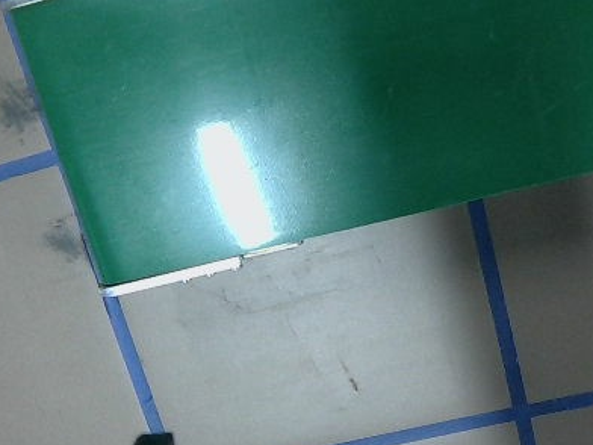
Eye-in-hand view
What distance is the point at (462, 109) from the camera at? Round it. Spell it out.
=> Thirty-four centimetres
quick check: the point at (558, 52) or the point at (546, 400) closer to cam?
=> The point at (558, 52)
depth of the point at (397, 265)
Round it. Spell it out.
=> Forty-four centimetres
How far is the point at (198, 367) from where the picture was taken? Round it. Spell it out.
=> Forty-seven centimetres
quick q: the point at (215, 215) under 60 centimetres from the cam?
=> Yep
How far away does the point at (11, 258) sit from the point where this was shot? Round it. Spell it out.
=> Forty-six centimetres
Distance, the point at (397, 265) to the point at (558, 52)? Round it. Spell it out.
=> Seventeen centimetres
